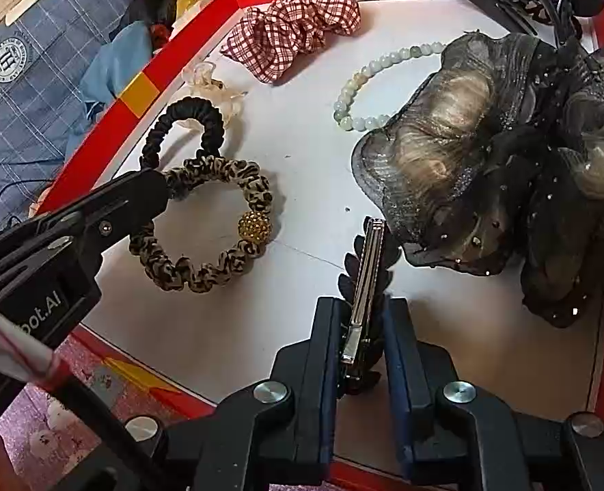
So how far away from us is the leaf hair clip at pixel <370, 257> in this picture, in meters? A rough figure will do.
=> About 0.14 meters from the camera.
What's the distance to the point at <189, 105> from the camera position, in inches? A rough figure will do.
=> The point at <189, 105> sits about 8 inches away.
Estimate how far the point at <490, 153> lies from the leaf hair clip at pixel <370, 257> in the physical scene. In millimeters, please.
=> About 52 millimeters, straight-line.
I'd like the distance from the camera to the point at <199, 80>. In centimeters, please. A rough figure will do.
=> The depth is 21 centimeters.
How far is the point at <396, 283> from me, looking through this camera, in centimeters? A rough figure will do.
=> It's roughly 14 centimeters from the lens.
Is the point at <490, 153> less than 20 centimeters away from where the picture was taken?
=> yep
